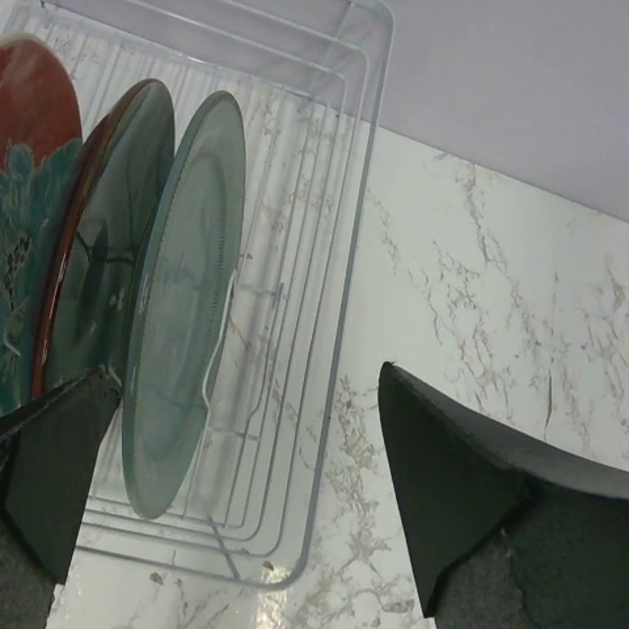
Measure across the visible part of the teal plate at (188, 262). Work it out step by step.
True size ≈ 18.4 cm
Edge pixels: (138, 512), (221, 91)
Size in pixels = √((221 - 138)² + (512 - 91)²) = 429 px
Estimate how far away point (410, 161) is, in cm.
48.8
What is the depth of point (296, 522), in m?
0.382
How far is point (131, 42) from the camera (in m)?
0.457
